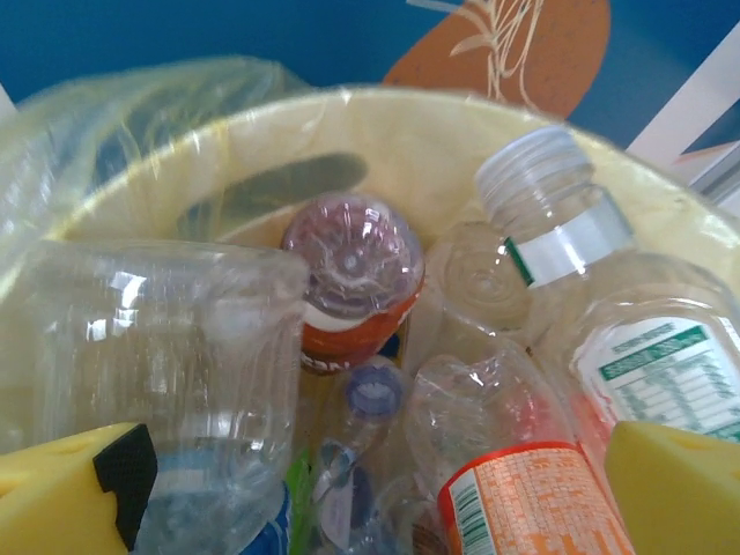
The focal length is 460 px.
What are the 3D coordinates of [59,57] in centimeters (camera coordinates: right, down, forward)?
(-10.4, -7.4, 15.1)

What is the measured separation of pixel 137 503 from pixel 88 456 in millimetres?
20

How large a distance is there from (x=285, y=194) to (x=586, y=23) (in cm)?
19.0

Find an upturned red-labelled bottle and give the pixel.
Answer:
(353, 271)

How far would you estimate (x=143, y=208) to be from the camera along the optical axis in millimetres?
136

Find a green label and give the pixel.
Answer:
(656,354)

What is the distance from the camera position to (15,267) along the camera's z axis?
10.7 cm

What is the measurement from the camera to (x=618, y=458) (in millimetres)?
90

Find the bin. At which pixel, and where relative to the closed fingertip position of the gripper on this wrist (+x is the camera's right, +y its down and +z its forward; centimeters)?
(380, 127), offset (0.2, -9.3, 8.3)

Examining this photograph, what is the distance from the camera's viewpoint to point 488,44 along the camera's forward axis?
22.6 centimetres

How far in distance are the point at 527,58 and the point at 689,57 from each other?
150 mm

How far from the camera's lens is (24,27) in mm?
140

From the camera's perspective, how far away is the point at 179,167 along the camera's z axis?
0.461 ft

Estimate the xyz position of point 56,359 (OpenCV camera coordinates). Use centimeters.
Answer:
(-7.8, 2.0, 11.1)

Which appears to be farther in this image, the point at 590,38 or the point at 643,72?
the point at 643,72

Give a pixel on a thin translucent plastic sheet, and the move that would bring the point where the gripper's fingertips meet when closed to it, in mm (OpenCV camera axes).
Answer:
(138, 105), offset (-67, -83, 34)

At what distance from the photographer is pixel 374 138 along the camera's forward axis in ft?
0.59

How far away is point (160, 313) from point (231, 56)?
0.11 m

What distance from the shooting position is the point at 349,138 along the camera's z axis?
0.582 ft

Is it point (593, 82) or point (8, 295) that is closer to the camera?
point (8, 295)

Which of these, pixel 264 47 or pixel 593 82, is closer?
pixel 264 47
